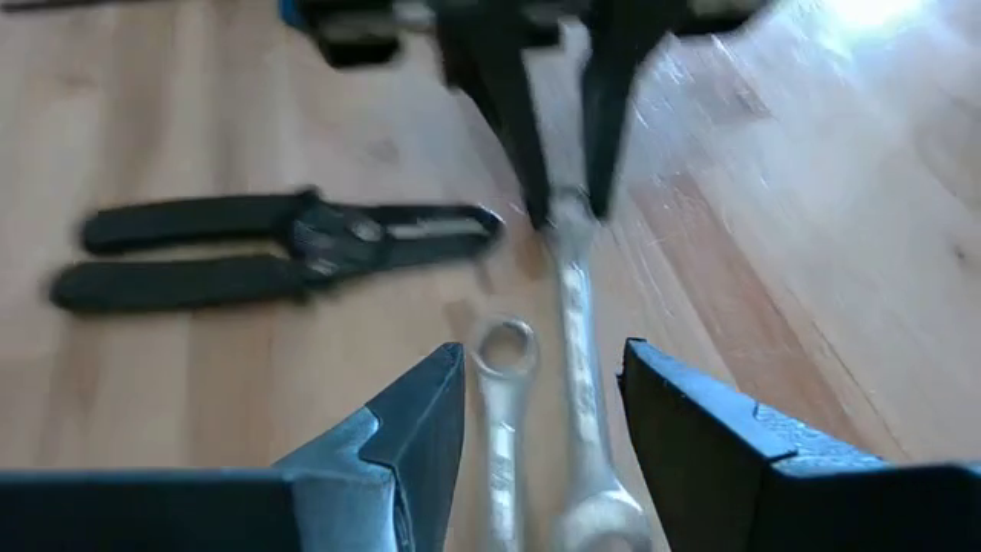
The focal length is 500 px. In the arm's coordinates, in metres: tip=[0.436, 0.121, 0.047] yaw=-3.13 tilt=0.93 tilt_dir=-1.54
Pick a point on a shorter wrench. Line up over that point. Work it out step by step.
Shorter wrench: at (501, 381)
Where the gripper would land: (539, 433)
Offset right in the image ≈ -0.012 m
Offset up in the image ≈ 0.016 m
Image right, in the arm's axes = (cos(yaw), sin(yaw)) = (cos(-3.13), sin(-3.13)) = (-1.000, -0.012)
Image up, in the arm's axes = (-sin(yaw), cos(yaw)) = (0.012, -1.000)
Move = offset right * image right + offset up * image up = -0.012 * (-1.000, -0.012) + 0.016 * (0.012, -1.000) = (0.012, -0.016) m
Target = tip + move = (0.436, 0.121) + (0.012, -0.016) = (0.448, 0.105) m
Distance to move = sqrt(0.012^2 + (-0.016)^2) = 0.02000 m
Lined up to begin with (within 0.02 m)? 0.02000 >= 0.02, so no
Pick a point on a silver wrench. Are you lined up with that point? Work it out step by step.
Silver wrench: at (604, 514)
Where the gripper would land: (539, 433)
Offset right in the image ≈ 0.018 m
Offset up in the image ≈ -0.024 m
Image right, in the arm's axes = (cos(yaw), sin(yaw)) = (cos(-3.13), sin(-3.13)) = (-1.000, -0.012)
Image up, in the arm's axes = (-sin(yaw), cos(yaw)) = (0.012, -1.000)
Move = offset right * image right + offset up * image up = 0.018 * (-1.000, -0.012) + (-0.024) * (0.012, -1.000) = (-0.018, 0.024) m
Target = tip + move = (0.436, 0.121) + (-0.018, 0.024) = (0.418, 0.145) m
Distance to move = sqrt((-0.018)^2 + 0.024^2) = 0.030 m
Lined up (within 0.02 m)? 0.030 >= 0.02, so no
